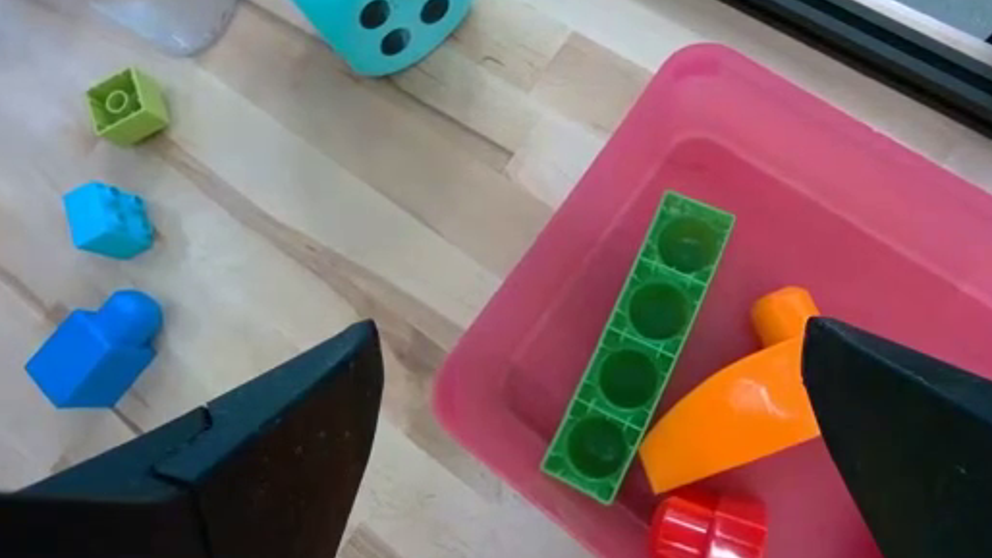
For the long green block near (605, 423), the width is 31 millimeters.
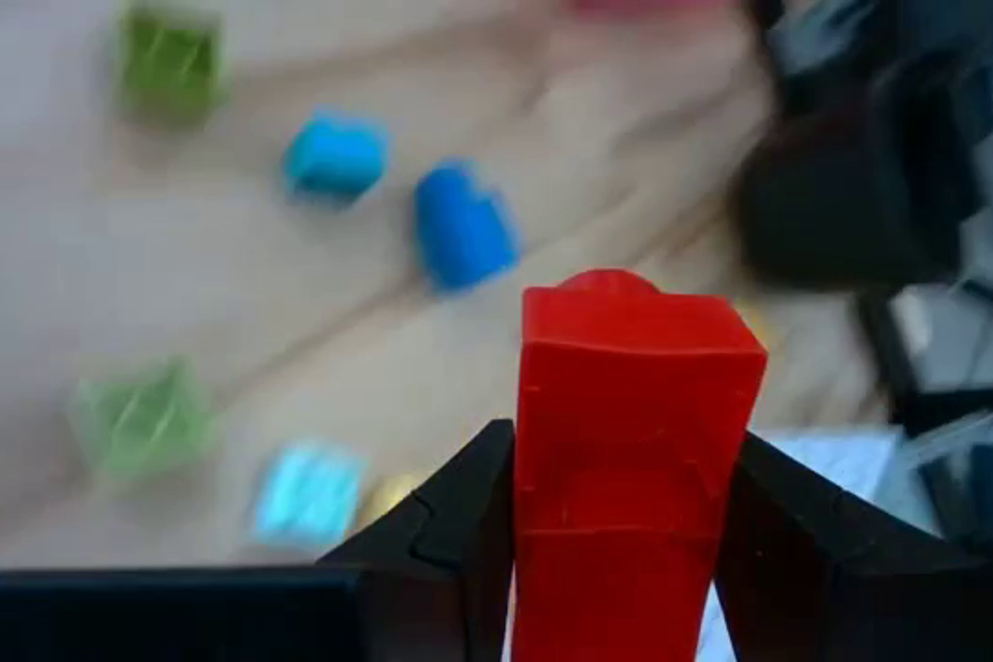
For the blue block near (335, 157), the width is 39 millimeters.
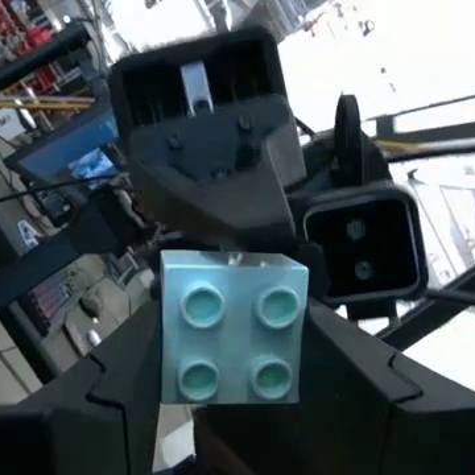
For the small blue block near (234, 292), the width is 30 millimeters.
